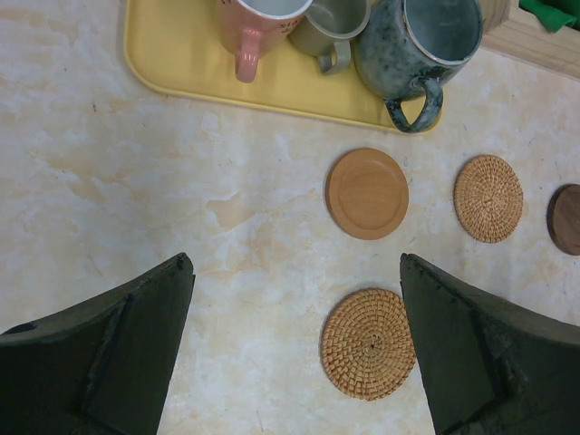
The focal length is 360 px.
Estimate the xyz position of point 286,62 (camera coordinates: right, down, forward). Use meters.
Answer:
(-0.007, -0.145, 0.327)

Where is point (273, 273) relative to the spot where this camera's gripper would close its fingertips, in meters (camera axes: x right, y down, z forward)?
(-0.020, 0.030, 0.170)

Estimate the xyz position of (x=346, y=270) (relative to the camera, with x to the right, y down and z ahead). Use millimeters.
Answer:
(50, 51, 342)

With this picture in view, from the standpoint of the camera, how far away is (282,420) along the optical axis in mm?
318

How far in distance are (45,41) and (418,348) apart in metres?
0.33

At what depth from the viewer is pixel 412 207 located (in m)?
0.37

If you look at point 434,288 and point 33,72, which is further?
point 33,72

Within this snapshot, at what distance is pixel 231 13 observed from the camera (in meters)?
0.24

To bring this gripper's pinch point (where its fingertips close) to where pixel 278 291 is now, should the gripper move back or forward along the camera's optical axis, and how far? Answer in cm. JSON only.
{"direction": "forward", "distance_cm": 17.1}

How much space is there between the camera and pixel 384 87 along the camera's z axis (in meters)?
0.32

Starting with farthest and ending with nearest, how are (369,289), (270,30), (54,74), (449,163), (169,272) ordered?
(449,163)
(369,289)
(54,74)
(270,30)
(169,272)

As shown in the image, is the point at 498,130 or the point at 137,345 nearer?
the point at 137,345

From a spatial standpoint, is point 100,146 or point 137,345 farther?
point 100,146

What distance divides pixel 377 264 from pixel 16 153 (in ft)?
1.04

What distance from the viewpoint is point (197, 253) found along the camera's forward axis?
0.30 m

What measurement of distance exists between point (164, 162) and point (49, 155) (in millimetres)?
83

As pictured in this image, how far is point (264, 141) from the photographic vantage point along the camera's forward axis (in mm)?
320

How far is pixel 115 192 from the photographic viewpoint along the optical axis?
28.0cm

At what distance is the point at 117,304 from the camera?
9.2 centimetres

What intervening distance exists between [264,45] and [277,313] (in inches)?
8.82

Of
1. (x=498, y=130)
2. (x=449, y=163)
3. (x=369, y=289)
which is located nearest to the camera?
(x=369, y=289)

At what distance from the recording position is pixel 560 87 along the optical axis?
1.463ft

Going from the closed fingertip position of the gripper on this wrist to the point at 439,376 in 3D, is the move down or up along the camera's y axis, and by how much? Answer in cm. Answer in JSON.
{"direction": "down", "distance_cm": 3.0}

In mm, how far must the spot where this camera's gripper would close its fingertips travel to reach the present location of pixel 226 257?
169

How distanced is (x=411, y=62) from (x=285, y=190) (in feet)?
0.49

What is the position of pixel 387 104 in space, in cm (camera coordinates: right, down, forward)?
(8.8, -10.8, 33.6)

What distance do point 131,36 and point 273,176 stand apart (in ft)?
0.53
